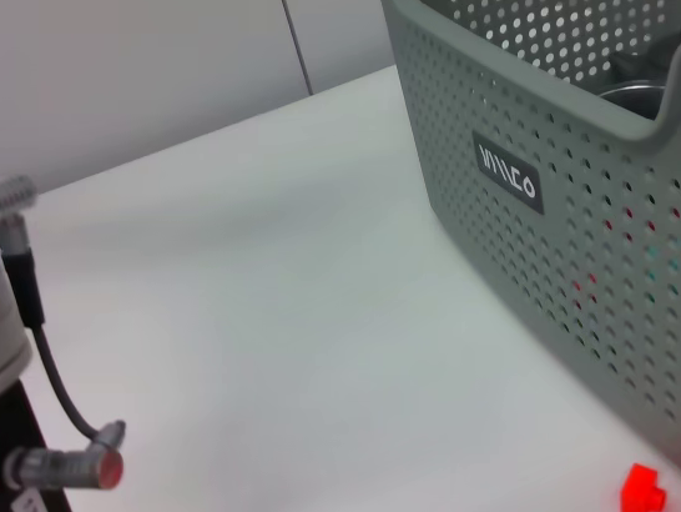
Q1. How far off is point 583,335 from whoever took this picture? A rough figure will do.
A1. 31 centimetres

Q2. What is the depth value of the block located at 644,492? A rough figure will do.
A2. 28 centimetres

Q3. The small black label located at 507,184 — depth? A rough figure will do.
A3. 32 centimetres

